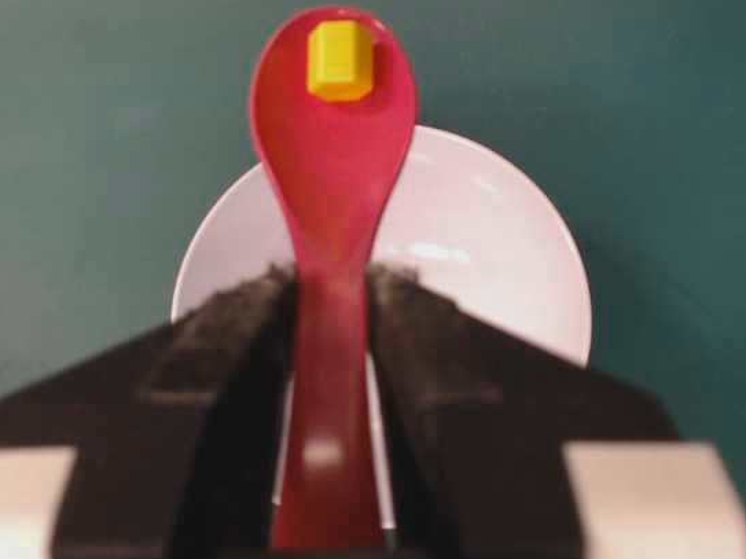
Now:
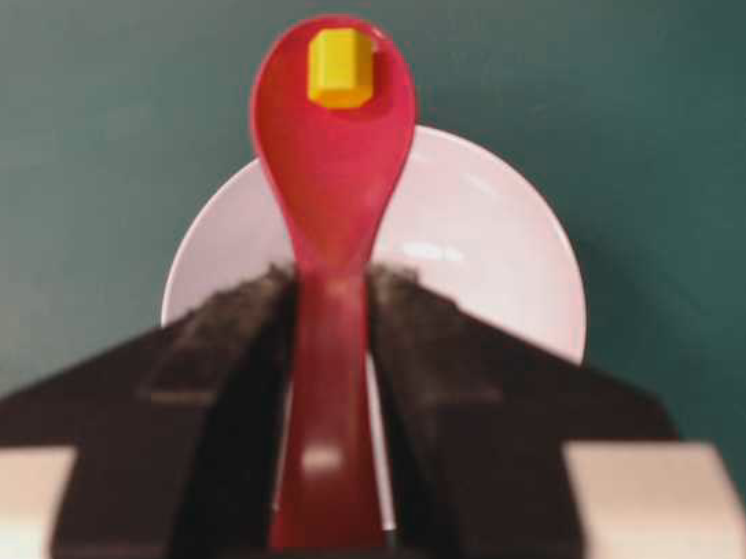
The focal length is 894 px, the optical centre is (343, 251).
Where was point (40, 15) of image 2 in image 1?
[47, 15]
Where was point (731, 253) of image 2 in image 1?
[734, 253]
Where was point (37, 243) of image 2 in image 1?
[46, 242]
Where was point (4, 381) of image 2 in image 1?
[14, 379]
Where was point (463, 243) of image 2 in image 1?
[469, 244]
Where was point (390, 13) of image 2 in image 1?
[396, 13]
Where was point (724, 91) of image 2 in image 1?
[728, 92]
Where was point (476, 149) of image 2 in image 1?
[482, 151]
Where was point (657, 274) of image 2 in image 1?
[661, 274]
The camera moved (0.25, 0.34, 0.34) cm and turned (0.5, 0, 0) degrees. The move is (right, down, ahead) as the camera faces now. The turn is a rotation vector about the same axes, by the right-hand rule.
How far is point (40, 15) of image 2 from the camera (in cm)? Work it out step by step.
Match in image 1: (47, 15)
Lens distortion: small
With the camera's turn undone = (47, 15) rotated by (-0.5, 0, 0) degrees = (48, 23)
Disparity in x = 48 - 40 = 8 px, too small to triangulate
Depth by eye ~ 47.8 cm
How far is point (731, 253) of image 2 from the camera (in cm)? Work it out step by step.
Match in image 1: (734, 253)
Lens distortion: small
With the camera's turn undone = (734, 253) rotated by (-0.5, 0, 0) degrees = (734, 261)
Disparity in y = 261 - 253 = 8 px, too small to triangulate
Depth by eye ~ 37.7 cm
